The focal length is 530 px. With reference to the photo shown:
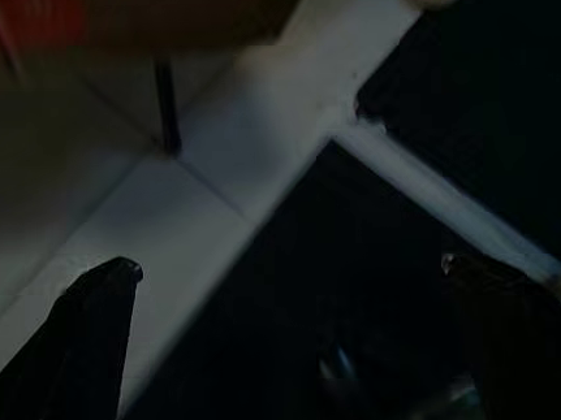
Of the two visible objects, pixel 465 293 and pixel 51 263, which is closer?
pixel 465 293

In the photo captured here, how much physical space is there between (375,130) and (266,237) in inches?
9.07

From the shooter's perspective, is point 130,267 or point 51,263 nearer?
point 130,267

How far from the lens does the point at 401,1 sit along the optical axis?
0.85m

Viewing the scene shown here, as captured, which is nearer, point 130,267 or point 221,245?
point 130,267

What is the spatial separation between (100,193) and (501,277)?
658 mm

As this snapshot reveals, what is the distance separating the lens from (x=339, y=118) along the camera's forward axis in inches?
30.78

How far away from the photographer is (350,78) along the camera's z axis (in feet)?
2.64

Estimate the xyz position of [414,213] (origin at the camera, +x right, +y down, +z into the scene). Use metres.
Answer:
(0.184, 0.005, 0.755)

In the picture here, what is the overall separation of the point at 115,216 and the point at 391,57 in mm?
473

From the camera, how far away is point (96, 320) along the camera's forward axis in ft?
0.29

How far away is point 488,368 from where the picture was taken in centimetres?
10.1

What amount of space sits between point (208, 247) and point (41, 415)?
62.8cm

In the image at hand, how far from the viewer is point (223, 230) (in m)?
0.70

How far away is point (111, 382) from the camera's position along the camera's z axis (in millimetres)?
95

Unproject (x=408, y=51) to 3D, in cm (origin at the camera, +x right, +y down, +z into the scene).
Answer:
(19.4, -24.4, 82.3)

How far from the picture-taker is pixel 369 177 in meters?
0.76

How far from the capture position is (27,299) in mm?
633

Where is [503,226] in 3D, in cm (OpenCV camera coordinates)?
(31.4, 2.3, 78.0)

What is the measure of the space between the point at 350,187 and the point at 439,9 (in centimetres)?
33.8

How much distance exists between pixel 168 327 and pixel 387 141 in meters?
0.40
